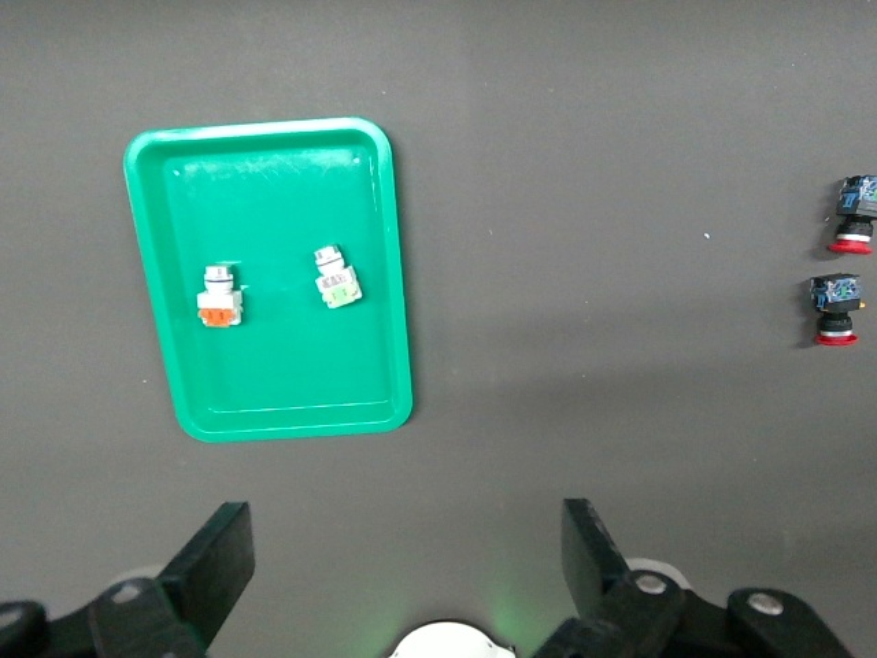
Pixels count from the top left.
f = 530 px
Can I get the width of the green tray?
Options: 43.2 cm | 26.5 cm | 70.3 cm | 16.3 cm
26.5 cm

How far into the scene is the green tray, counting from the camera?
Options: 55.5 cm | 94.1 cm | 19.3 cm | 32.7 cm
55.5 cm

